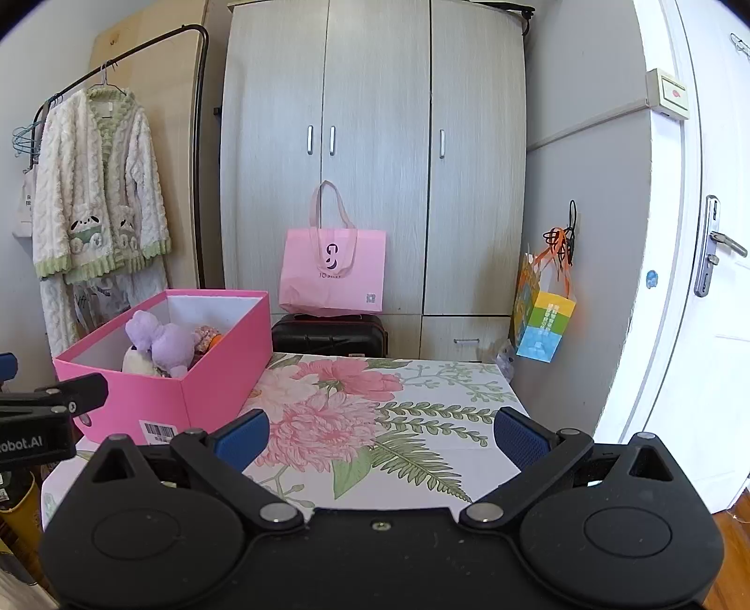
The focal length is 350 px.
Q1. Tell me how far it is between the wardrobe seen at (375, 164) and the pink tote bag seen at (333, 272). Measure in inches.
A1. 15.0 inches

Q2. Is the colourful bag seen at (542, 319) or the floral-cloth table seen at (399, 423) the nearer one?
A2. the floral-cloth table

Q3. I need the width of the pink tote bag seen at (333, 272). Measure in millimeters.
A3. 311 millimeters

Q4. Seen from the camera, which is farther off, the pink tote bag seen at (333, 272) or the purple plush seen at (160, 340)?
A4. the pink tote bag

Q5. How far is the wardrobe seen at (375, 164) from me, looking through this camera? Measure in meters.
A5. 1.033 meters

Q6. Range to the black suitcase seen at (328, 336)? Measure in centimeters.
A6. 100.7 centimeters

